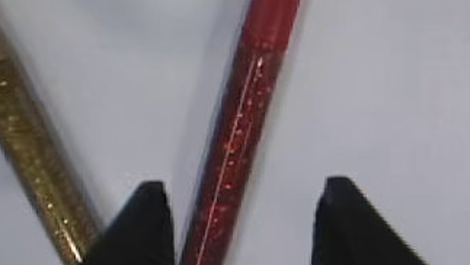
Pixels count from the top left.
To push the gold tube at <10, 109> toward the red tube at <246, 115>, which side of the gold tube at <10, 109> does my hand go on, right or left, from the camera's view?
=> left
Tap the red tube at <246, 115> on its left side, camera view. Does the red tube at <246, 115> end up closer or farther, relative to the gold tube at <10, 109>?
=> farther
